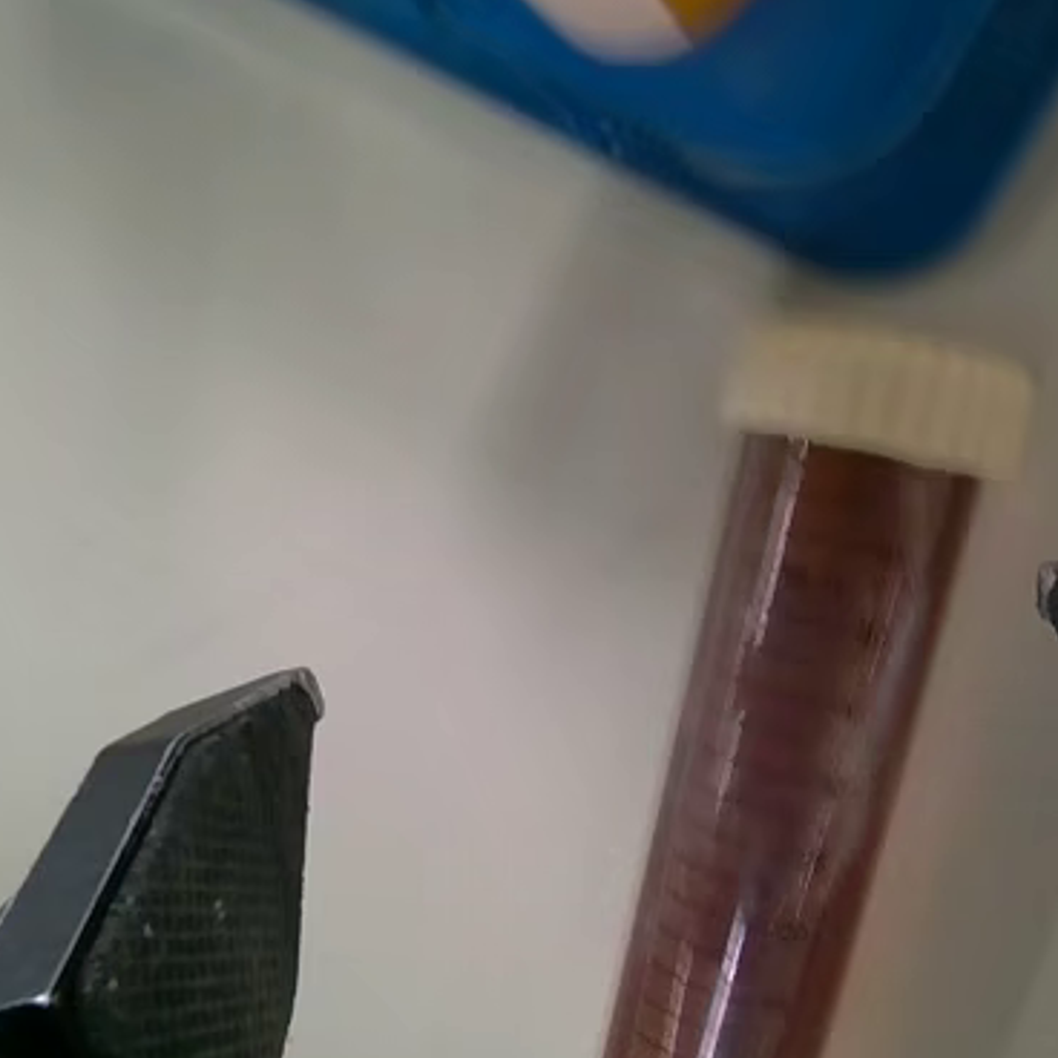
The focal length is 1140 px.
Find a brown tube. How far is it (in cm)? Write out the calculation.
Location: (840, 544)
Edges: (667, 776), (883, 828)
Apparent span = sqrt((883 - 667)^2 + (828 - 776)^2) = 222 px
Physical span: about 2.6 cm
Depth = focal length * physical span / apparent span = 1140 * 2.6 / 222 = 13.4 cm
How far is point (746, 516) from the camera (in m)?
0.133
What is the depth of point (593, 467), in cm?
16.3
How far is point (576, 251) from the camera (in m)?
0.165
